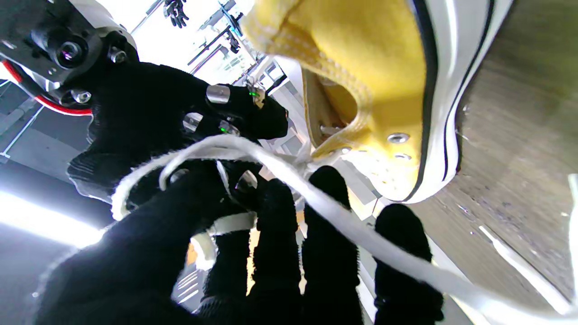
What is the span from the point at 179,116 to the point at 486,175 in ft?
0.64

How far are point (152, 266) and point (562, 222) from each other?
176 mm

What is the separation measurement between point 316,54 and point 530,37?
70 millimetres

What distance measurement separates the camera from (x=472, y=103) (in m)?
0.12

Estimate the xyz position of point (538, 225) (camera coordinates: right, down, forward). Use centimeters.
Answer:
(14.4, 2.8, 13.4)

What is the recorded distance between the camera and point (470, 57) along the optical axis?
0.08m

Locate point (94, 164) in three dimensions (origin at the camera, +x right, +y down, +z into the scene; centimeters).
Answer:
(-10.3, -0.6, 13.6)

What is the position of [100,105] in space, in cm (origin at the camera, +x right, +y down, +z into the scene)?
(-11.1, -4.3, 15.1)

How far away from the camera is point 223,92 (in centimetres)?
15.1

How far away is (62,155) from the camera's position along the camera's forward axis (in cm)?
270.1

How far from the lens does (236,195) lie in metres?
0.14

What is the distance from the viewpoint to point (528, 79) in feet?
0.28

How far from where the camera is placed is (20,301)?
86.11 inches

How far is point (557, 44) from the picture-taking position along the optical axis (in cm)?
7.0

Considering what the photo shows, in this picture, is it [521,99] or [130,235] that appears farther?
[521,99]

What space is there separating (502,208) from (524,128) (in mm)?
82

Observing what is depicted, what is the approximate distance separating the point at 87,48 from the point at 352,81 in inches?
6.05

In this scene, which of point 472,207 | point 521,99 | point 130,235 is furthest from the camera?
point 472,207

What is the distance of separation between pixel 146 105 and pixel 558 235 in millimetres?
242

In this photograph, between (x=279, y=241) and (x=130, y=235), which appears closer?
(x=130, y=235)

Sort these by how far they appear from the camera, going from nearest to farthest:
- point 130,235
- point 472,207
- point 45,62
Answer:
1. point 130,235
2. point 45,62
3. point 472,207

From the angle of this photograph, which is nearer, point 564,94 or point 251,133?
point 564,94

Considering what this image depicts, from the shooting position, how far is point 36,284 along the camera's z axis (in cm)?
229.2
